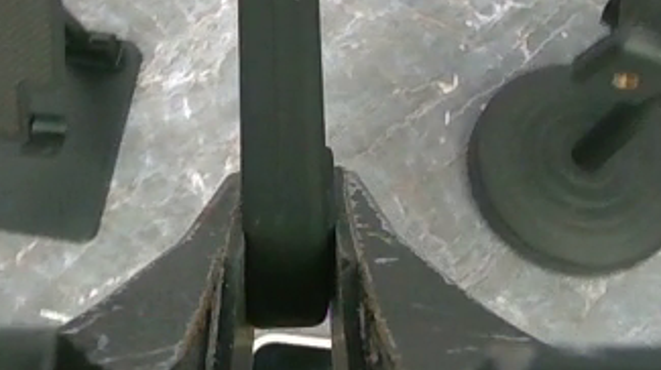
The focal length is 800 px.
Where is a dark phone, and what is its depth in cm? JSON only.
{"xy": [279, 70], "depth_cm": 11.0}
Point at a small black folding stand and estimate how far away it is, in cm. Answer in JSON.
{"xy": [19, 80], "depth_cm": 34.1}
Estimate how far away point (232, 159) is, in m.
0.43
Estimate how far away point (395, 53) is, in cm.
44.6
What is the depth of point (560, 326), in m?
0.39
